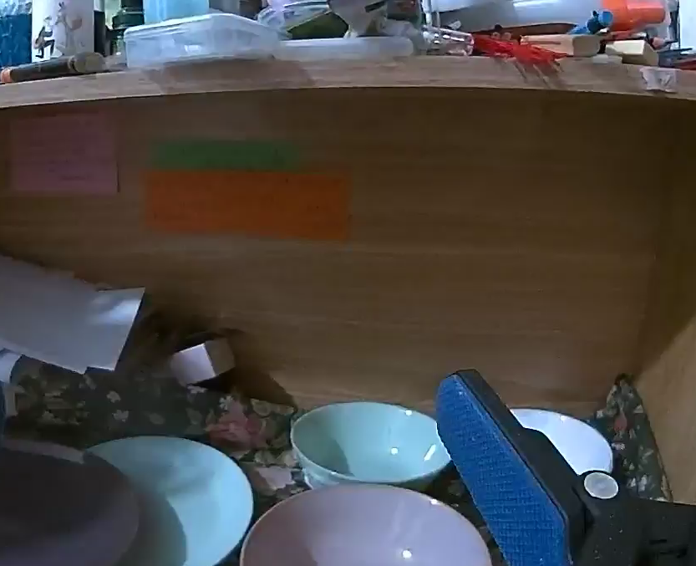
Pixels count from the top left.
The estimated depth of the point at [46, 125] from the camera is 18.6 in.
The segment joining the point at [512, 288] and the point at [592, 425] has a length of 7.1 in.
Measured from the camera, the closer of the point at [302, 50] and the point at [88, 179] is the point at [302, 50].
